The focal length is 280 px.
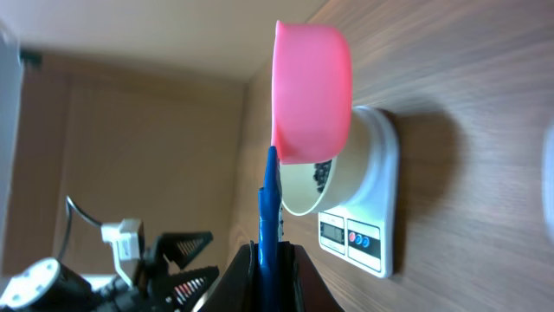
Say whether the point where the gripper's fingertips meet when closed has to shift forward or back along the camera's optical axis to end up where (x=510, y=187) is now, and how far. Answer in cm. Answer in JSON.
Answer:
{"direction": "forward", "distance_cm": 13.9}

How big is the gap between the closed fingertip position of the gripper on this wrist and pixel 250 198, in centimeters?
82.3

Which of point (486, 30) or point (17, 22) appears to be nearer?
point (486, 30)

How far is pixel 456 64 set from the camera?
0.291 metres

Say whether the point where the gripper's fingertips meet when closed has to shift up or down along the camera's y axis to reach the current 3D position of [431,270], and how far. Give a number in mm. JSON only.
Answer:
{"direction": "down", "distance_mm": 86}

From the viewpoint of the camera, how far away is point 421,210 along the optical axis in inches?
12.26

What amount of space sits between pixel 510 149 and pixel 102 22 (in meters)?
0.919

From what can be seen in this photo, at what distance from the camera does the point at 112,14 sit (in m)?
0.711

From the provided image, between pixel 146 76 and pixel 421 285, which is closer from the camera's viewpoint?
pixel 421 285

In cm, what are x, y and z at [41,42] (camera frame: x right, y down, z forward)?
(-76.9, -37.4, 91.7)

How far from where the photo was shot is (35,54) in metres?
0.920

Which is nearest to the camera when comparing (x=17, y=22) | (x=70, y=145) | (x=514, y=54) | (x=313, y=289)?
(x=313, y=289)

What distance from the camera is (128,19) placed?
0.728 metres

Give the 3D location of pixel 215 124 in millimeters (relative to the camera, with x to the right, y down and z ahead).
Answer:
(-233, -122, 1109)

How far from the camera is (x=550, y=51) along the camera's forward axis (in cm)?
21.9

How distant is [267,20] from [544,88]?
582 millimetres

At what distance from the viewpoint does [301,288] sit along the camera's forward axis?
0.213ft

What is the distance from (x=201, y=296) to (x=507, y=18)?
433 millimetres

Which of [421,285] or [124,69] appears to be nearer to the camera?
[421,285]

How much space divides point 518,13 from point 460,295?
0.847 feet

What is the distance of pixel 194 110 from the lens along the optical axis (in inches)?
42.57

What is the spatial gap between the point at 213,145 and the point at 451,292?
94.9cm

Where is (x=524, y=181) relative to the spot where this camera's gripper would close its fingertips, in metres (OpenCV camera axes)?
(0.203, -0.014, 0.130)

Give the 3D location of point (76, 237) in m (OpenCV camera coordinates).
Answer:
(-0.677, 0.280, 0.953)

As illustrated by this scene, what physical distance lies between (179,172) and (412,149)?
2.962ft

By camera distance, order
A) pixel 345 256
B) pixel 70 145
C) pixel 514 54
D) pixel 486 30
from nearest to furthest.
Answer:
pixel 514 54, pixel 486 30, pixel 345 256, pixel 70 145

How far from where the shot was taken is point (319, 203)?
321mm
